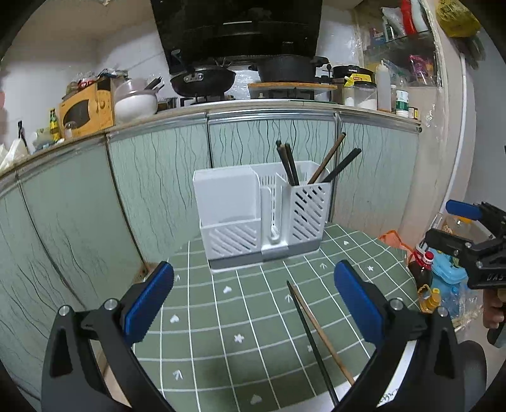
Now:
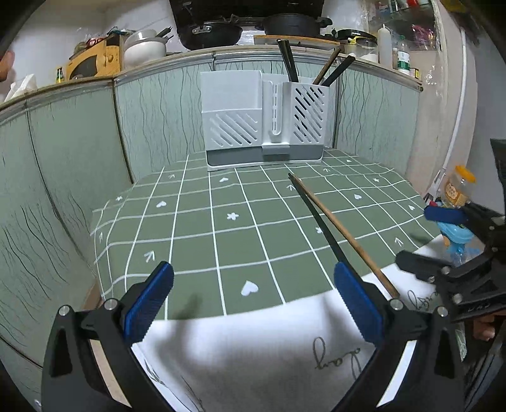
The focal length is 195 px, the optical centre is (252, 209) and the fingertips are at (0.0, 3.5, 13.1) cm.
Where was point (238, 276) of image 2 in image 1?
[248, 391]
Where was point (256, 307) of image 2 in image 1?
[260, 411]
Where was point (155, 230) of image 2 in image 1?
[175, 349]
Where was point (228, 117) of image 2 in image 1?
[227, 230]
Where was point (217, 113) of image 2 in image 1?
[215, 227]
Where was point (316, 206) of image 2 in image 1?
[309, 322]
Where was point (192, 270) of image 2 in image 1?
[212, 387]
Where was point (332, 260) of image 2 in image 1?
[317, 375]
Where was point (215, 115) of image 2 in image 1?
[214, 230]
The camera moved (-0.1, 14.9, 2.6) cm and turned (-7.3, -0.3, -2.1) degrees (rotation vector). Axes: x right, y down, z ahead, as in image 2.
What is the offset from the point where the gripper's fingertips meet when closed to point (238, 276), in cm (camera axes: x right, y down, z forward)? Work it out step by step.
In image 1: (248, 391)
Lens distortion: too large to triangulate
Depth by eye ≈ 16.9 cm
Right of the camera ≈ -1.3 cm
Down from the camera ≈ 6.0 cm
From the fingertips = (right, down, depth) - fingertips = (-1.3, 6.0, 16.9) - (0.0, 3.5, 13.1) = (-1.3, 2.5, 3.8) cm
Between the fingers? no
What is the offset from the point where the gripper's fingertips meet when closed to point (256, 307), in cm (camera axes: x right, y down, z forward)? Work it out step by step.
In image 1: (260, 411)
Lens distortion: too large to triangulate
Depth by eye ≈ 14.3 cm
Right of the camera ≈ 0.3 cm
Down from the camera ≈ 7.9 cm
From the fingertips = (right, down, depth) - fingertips = (0.3, 7.9, 14.3) - (0.0, 3.5, 13.1) = (0.3, 4.4, 1.2) cm
Between the fingers? no
